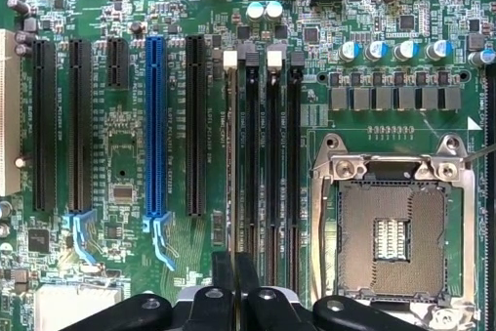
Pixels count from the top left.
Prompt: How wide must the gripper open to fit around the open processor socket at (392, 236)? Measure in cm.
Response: 4.7

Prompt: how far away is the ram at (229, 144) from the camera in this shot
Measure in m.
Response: 0.197

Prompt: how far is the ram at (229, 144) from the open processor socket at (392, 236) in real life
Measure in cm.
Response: 9.2

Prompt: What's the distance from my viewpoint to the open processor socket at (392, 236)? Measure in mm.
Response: 187

